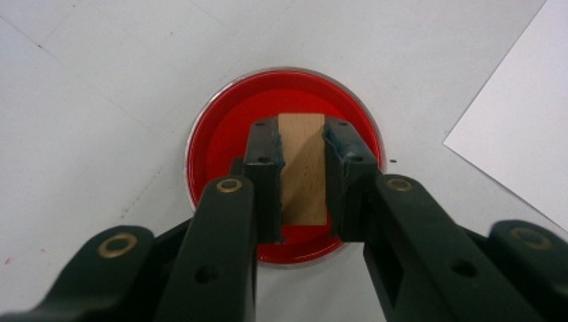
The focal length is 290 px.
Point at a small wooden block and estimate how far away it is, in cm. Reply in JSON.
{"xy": [300, 126], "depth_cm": 10.0}
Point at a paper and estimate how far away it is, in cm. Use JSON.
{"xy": [508, 137], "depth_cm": 12.6}
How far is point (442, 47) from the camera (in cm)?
13.1
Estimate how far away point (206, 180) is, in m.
0.115
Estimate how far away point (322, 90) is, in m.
0.117
